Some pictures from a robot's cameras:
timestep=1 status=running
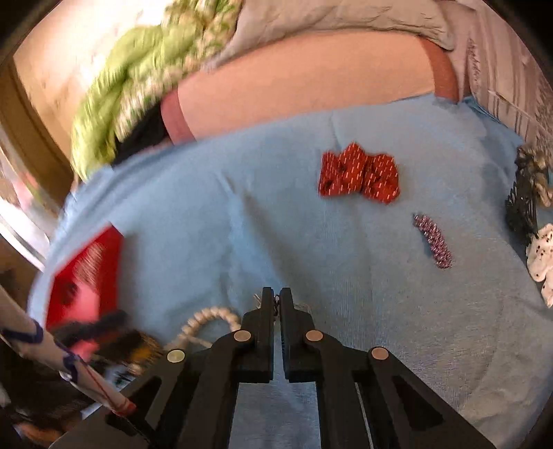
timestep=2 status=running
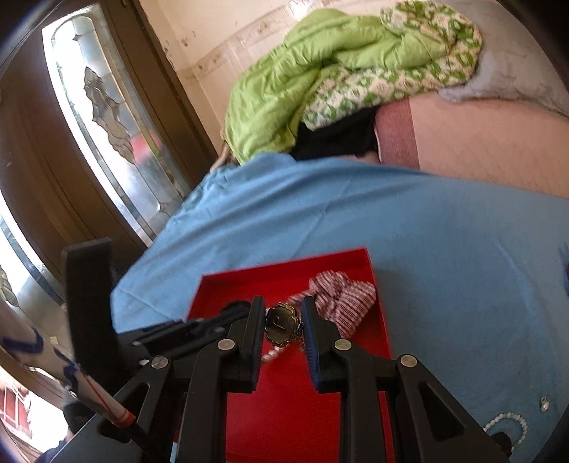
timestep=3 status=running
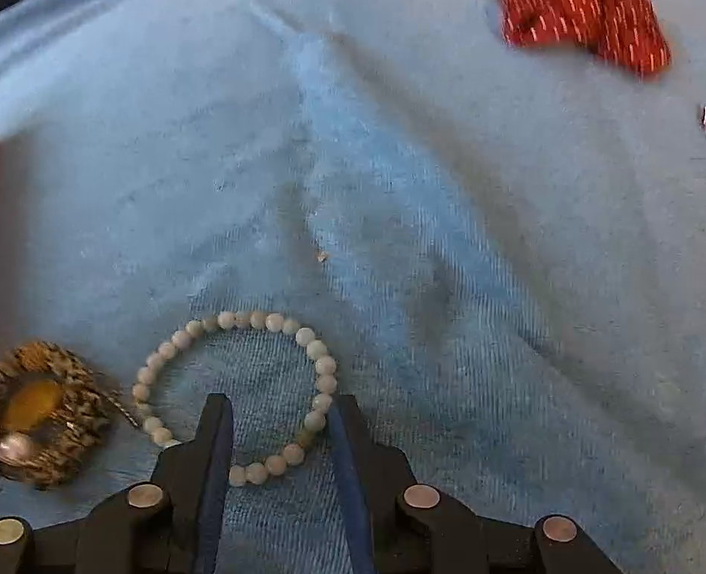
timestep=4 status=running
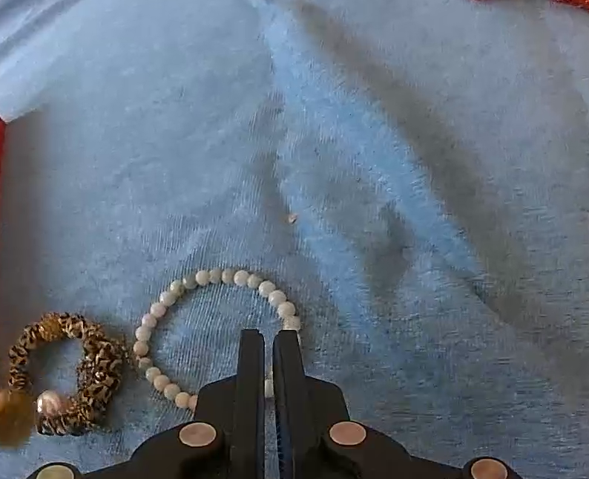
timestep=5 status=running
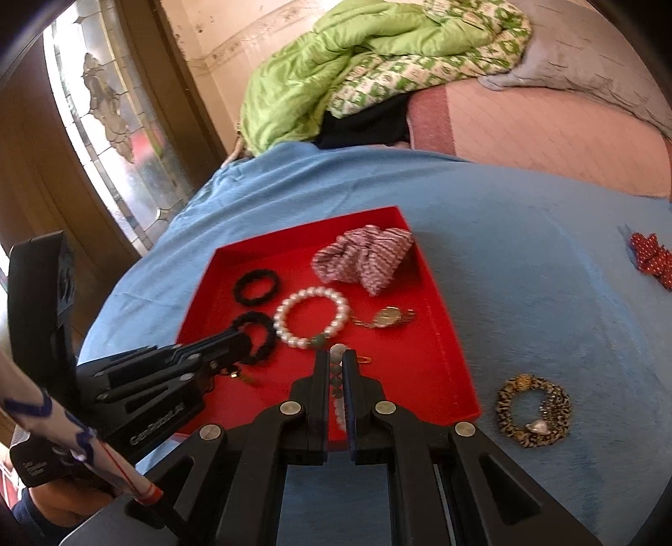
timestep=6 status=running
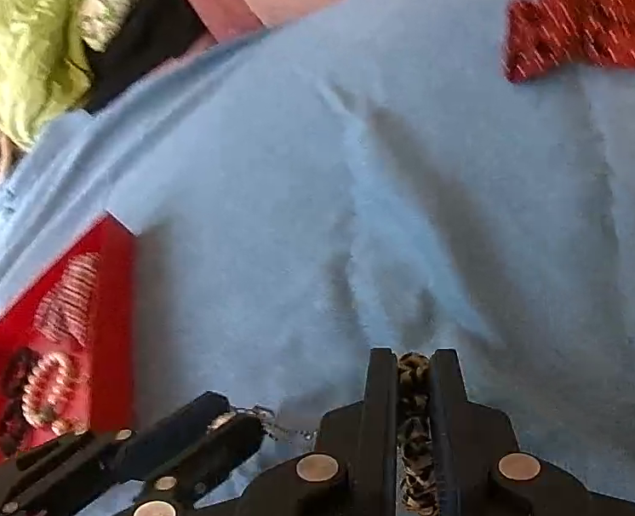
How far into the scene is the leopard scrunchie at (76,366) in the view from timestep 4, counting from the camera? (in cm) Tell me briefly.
Around 17.3 cm.
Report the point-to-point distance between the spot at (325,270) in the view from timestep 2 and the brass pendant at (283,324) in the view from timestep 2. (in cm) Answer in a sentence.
That's roughly 17.2 cm.
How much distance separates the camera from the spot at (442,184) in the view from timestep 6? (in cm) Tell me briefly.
Estimated at 25.7 cm.
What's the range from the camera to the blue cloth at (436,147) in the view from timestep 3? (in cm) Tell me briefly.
17.4 cm, roughly.
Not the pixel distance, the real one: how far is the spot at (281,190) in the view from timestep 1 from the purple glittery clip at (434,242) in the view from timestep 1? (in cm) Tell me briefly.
18.3 cm or so.
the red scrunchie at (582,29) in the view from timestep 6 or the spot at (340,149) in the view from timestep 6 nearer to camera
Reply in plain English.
Looks like the red scrunchie at (582,29) in the view from timestep 6.
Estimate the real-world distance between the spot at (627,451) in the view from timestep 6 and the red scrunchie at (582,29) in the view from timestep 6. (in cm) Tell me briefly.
Straight line: 19.9 cm.
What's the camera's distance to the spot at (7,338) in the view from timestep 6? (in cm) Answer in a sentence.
It's about 48.7 cm away.
